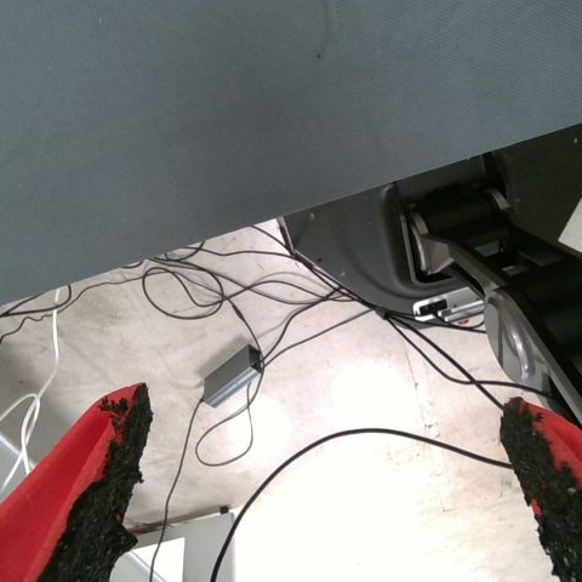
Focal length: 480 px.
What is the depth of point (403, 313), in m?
1.091
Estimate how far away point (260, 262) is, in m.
1.385
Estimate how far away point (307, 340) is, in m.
1.594
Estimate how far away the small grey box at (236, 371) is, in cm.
163.5
